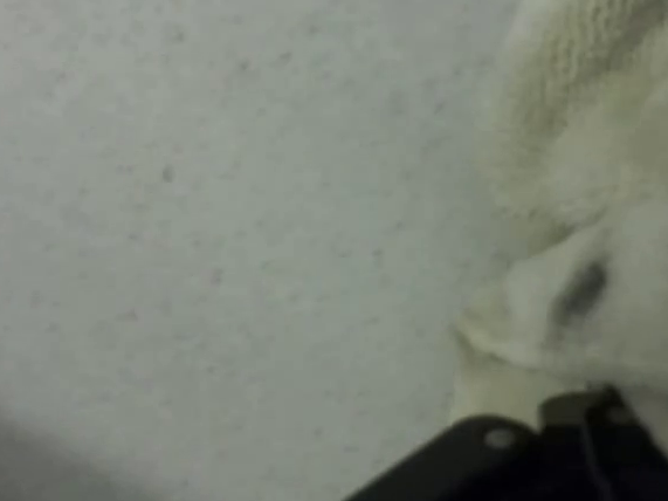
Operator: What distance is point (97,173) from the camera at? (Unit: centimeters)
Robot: 26.8
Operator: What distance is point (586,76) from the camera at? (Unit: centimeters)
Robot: 14.8
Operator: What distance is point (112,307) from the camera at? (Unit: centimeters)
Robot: 29.8
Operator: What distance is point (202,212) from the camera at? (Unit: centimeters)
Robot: 25.9
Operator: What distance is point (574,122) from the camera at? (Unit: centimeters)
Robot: 15.2
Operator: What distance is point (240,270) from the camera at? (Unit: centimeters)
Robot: 26.6
